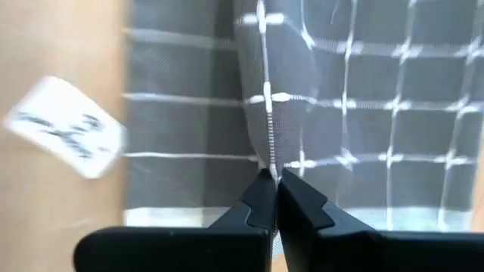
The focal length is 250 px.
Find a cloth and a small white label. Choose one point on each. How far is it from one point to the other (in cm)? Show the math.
Cloth: at (325, 88), depth: about 14.4 cm
Small white label: at (56, 117), depth: about 12.4 cm
Gap across the image: about 14.6 cm
Depth gap = 14.4 - 12.4 = 2.0 cm
Straight-line distance = sqrt(gap across the image^2 + depth gap^2) = sqrt(14.6^2 + 2.0^2) = 14.7 cm
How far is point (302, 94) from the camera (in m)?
0.137
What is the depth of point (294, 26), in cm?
13.1
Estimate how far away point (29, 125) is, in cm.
12.3
